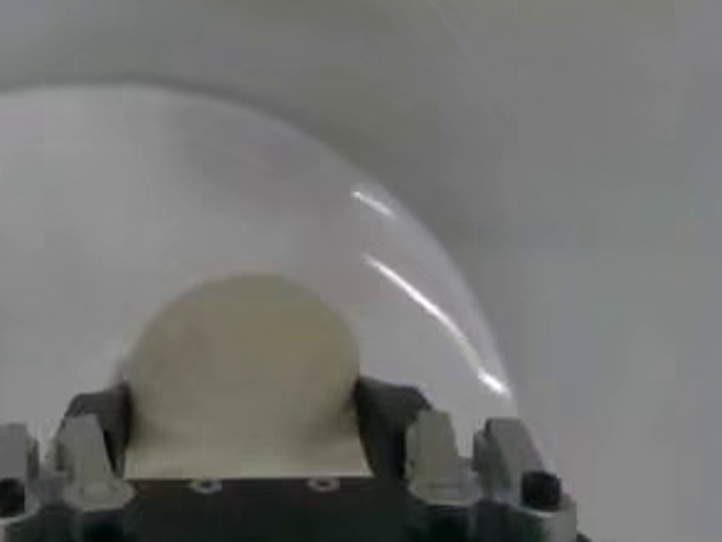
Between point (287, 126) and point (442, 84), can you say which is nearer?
point (287, 126)

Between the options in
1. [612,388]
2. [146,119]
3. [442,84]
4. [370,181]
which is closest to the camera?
[146,119]

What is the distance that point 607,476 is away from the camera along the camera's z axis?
36.5 centimetres

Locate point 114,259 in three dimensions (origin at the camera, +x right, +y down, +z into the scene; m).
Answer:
(-0.084, -0.004, 0.268)

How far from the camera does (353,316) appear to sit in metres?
0.301

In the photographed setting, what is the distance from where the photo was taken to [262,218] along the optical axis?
283 millimetres

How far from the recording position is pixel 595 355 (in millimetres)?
360

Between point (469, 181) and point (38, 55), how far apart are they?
0.564 ft

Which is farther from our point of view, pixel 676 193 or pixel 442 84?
pixel 676 193

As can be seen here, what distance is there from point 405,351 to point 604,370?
0.331 feet

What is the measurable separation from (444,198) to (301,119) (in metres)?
0.066

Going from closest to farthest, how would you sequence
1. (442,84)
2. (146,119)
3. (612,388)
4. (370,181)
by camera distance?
(146,119), (370,181), (442,84), (612,388)

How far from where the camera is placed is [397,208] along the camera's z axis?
294 millimetres

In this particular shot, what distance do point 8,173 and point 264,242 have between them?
0.091 metres

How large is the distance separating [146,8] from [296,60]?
0.059 m

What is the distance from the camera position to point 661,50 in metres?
0.369

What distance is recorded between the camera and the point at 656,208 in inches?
14.60

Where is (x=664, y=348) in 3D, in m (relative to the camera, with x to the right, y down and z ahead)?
(0.125, 0.032, 0.375)

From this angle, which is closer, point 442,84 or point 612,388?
point 442,84

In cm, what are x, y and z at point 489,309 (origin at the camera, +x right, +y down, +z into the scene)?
(4.9, 1.4, 33.8)

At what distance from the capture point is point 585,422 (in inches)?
14.15

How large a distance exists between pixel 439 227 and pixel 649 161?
0.340 feet

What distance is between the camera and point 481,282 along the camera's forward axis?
0.336 m
